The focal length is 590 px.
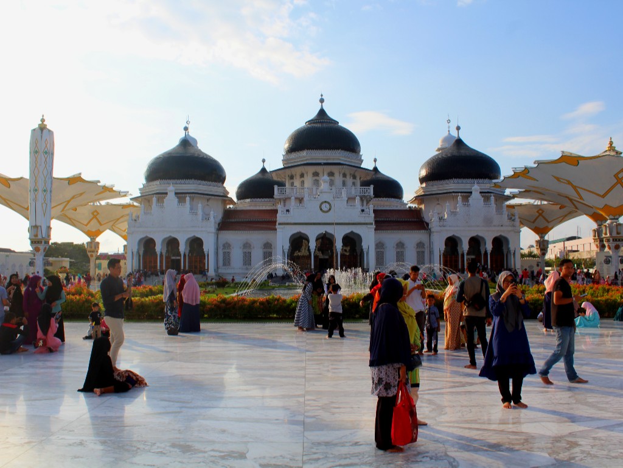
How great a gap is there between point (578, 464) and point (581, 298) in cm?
1420

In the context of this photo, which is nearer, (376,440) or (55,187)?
(376,440)

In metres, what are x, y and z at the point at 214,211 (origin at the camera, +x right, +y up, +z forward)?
(-7.48, 1.76, 45.62)

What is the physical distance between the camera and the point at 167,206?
42.2 m

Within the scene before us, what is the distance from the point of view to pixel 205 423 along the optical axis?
5754 mm

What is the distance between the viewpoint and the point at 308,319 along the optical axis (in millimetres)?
14016

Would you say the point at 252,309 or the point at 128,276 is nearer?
the point at 252,309

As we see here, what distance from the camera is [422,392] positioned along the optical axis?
721 centimetres

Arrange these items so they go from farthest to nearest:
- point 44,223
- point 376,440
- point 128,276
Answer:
point 128,276 > point 44,223 > point 376,440

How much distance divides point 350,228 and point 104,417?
114 feet

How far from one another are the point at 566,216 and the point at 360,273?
66.0 ft

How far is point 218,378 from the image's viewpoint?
318 inches

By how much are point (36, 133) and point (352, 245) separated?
76.8 feet

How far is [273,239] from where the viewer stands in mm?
42000

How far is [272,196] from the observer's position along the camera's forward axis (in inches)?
1994

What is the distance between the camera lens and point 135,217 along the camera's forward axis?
42.6 metres

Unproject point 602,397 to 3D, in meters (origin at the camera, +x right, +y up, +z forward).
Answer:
(3.40, -1.91, 6.90)

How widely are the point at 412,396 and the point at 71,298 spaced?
49.2 feet

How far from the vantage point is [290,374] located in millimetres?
8391

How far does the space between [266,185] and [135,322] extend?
1366 inches

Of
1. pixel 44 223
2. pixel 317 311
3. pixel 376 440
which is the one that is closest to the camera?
pixel 376 440

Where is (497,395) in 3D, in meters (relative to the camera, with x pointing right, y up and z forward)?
(2.23, -1.93, 7.09)

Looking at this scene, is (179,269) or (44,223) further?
(179,269)
